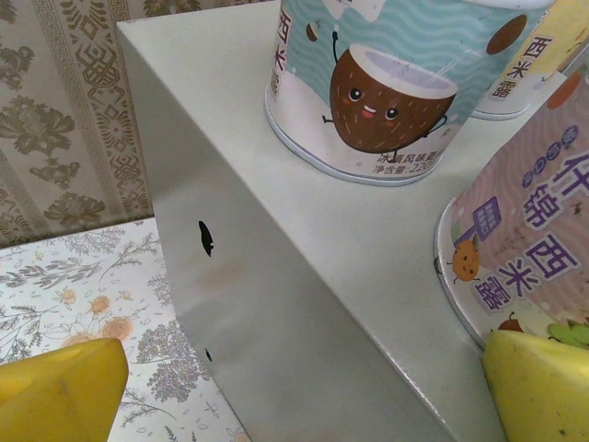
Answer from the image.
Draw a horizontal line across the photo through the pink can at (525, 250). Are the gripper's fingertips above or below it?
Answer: Below.
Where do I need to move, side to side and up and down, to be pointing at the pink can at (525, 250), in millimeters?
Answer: Right: 50 millimetres / up: 31 millimetres.
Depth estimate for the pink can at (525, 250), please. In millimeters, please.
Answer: 81 millimetres.
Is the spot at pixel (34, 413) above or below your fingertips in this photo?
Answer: Below.
